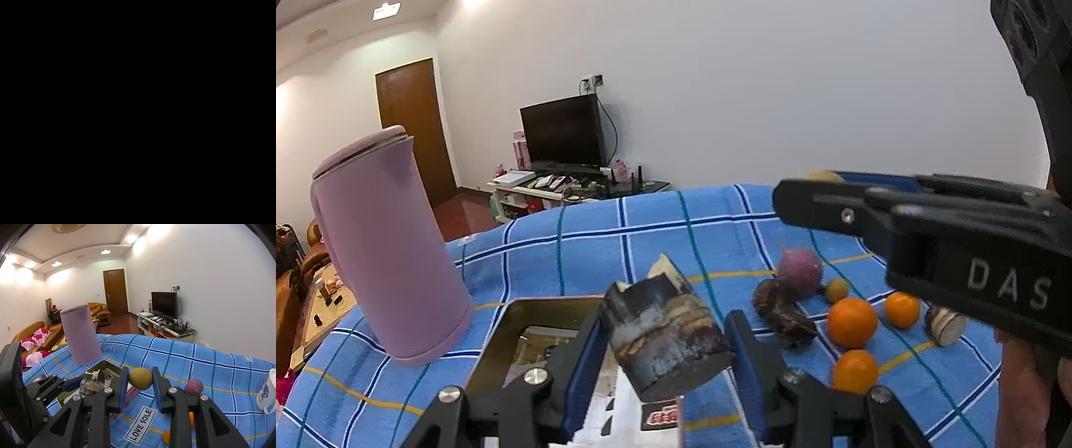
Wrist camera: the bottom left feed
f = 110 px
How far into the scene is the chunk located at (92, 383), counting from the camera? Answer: Roughly 131 mm.
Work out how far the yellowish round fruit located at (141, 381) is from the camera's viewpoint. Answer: Roughly 103 mm.
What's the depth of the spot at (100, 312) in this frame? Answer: Roughly 3344 mm.
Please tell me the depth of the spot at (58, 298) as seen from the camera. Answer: Roughly 3044 mm.
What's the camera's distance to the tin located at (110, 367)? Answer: Roughly 330 mm.
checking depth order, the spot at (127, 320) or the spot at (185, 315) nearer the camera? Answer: The spot at (185, 315).
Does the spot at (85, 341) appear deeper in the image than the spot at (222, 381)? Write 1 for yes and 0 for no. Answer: 1
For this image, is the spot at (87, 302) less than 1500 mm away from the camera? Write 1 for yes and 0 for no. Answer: 0
